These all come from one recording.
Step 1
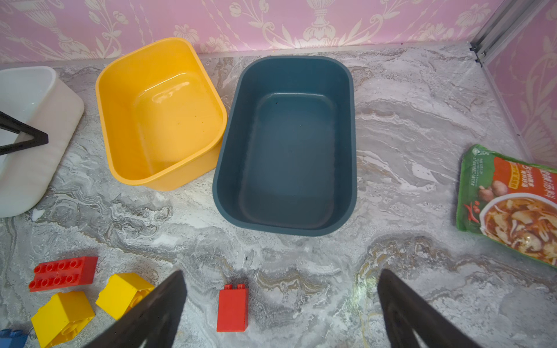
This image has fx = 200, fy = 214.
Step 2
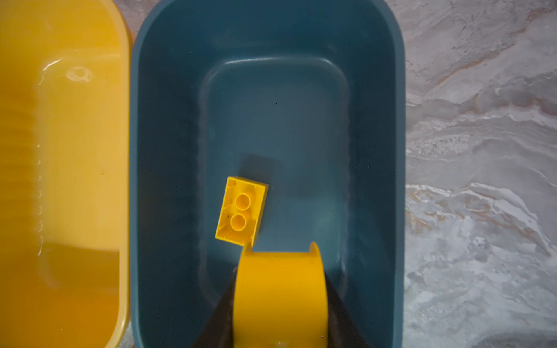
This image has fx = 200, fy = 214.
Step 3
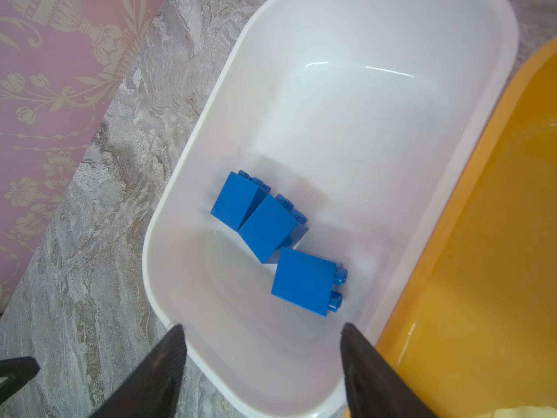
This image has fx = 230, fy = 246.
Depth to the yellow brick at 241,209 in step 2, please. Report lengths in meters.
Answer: 0.157 m
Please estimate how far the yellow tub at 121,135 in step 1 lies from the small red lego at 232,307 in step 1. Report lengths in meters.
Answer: 0.281 m
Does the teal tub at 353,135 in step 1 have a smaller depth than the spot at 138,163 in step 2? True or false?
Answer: false
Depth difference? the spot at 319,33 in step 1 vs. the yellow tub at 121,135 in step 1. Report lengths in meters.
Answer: 0.099 m
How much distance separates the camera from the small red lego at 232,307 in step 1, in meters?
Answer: 0.222 m
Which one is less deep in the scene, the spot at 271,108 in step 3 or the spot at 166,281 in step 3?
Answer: the spot at 166,281 in step 3
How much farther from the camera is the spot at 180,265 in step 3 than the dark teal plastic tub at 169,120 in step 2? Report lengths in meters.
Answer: 0.048 m
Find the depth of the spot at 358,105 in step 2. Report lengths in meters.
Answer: 0.160 m
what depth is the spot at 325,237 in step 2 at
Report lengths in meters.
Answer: 0.174 m
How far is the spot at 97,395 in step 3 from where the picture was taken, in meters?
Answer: 0.251 m
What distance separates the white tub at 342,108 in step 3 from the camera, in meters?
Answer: 0.200 m
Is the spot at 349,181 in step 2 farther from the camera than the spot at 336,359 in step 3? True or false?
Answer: true
